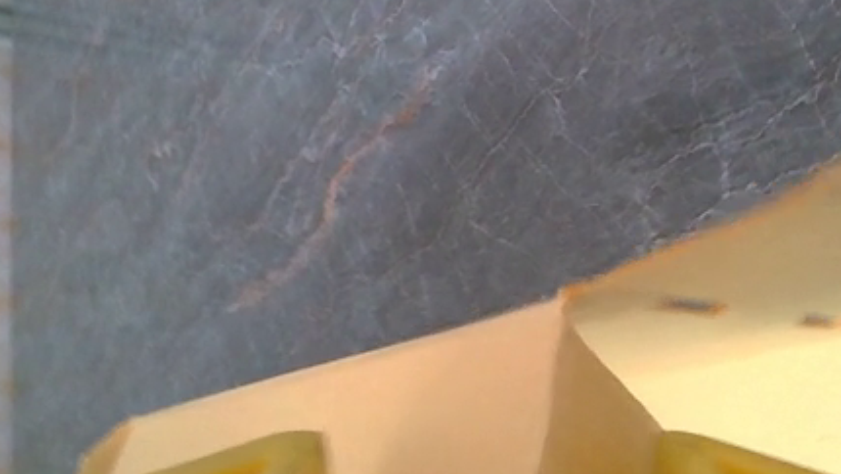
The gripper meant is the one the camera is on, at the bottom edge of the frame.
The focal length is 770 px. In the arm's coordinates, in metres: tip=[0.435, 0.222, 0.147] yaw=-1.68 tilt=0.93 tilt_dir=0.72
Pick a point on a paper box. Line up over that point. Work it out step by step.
Paper box: at (441, 441)
Going straight down, the gripper lands at: (490, 467)
Error right in the image ≈ -0.011 m
Error up in the image ≈ 0.002 m
Image right, in the arm's axes = (cos(yaw), sin(yaw)) = (cos(-1.68), sin(-1.68)) = (-0.109, -0.994)
Image up, in the arm's axes = (-sin(yaw), cos(yaw)) = (0.994, -0.109)
Move = error right × image right + error up × image up = -0.011 × (-0.109, -0.994) + 0.002 × (0.994, -0.109) = (0.003, 0.011) m
Goal = tip + move = (0.435, 0.222) + (0.003, 0.011) = (0.438, 0.233) m
Length of the move = √(0.003² + 0.011²) = 0.011 m
Lined up already (within 0.02 m)? 0.011 < 0.02, so yes
